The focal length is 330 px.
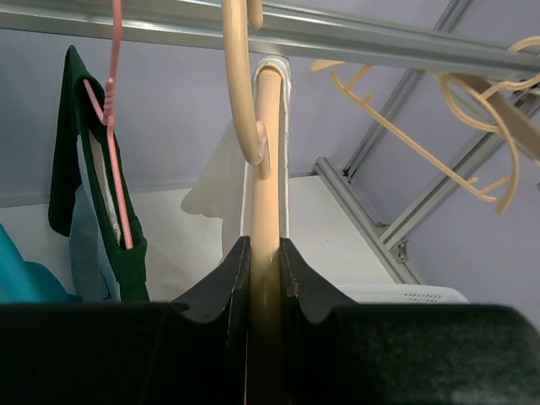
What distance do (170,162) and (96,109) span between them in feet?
1.440

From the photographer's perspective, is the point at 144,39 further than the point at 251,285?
Yes

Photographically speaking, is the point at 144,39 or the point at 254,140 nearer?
the point at 254,140

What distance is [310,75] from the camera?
2.296 ft

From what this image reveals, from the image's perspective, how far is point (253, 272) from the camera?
11.8 centimetres

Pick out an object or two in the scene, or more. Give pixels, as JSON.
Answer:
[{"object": "pink hanger", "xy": [116, 170]}, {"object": "dark green garment", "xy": [63, 152]}]

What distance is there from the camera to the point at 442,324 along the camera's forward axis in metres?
0.033

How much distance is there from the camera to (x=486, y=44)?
1.226ft

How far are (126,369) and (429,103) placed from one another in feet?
2.878

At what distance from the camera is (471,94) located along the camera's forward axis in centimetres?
44.1

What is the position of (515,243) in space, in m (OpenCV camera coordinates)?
(0.468, 0.072, 0.622)

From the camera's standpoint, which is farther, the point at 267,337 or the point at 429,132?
the point at 429,132

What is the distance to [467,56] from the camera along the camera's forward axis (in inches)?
14.06

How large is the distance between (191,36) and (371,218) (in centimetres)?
74.6

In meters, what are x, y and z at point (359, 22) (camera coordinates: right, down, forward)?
(0.078, -0.161, 0.286)

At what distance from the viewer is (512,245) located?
24.72 inches

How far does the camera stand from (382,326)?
33 mm

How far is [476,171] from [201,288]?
674mm
